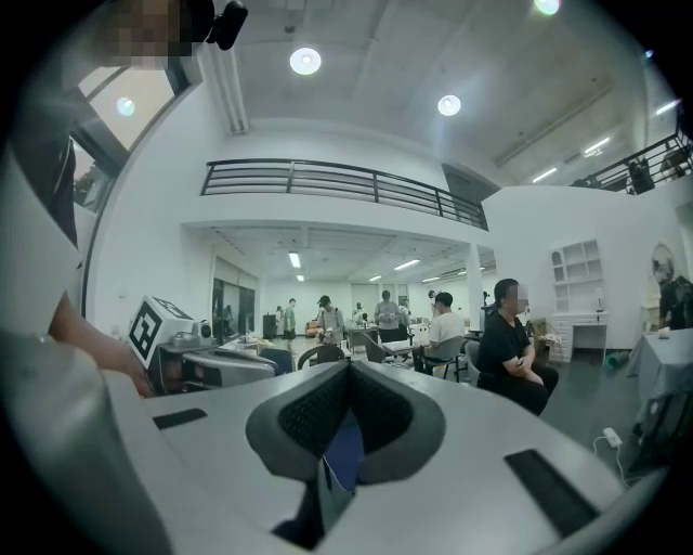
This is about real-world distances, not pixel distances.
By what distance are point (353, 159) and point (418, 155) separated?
7.496ft

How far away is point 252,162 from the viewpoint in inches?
107.49

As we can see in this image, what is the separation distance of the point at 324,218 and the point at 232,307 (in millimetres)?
4662

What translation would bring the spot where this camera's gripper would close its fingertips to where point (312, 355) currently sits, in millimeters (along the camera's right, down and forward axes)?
(-468, 950, 1988)

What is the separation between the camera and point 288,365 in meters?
1.321

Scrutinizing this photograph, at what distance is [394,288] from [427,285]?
1354 mm

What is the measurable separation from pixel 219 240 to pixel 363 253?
12.490ft

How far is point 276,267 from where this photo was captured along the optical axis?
19.312 ft

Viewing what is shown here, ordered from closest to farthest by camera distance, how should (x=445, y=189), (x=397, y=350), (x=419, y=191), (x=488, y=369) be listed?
(x=488, y=369) → (x=397, y=350) → (x=419, y=191) → (x=445, y=189)

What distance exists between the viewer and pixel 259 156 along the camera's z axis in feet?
9.470

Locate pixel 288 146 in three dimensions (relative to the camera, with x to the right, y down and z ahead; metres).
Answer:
(-1.376, -3.149, 3.084)

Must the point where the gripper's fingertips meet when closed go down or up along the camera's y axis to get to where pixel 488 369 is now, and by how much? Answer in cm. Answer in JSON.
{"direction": "down", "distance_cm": 62.7}

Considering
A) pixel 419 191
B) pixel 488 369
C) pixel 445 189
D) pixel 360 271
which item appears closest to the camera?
pixel 488 369

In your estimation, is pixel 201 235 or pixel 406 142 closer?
pixel 201 235

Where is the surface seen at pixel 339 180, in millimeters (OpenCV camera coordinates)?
(-163, -2099, 3095)

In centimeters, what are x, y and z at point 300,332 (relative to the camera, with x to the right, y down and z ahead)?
(-198.5, 216.3, 664.2)

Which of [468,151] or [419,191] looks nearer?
[419,191]

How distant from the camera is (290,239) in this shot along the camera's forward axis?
370.6 centimetres

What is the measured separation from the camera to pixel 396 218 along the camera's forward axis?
114.01 inches

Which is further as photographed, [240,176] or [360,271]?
[360,271]

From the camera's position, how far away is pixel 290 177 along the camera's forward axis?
278.4 centimetres

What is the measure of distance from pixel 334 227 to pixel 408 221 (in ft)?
4.706

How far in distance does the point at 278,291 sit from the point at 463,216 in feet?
23.559

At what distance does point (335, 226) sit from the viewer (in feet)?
9.275

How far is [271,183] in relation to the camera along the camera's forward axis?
9.087ft

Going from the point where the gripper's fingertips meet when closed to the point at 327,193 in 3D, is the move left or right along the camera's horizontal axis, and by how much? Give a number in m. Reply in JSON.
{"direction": "left", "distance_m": 0.384}

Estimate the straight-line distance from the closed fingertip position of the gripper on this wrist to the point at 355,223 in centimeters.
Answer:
286.0
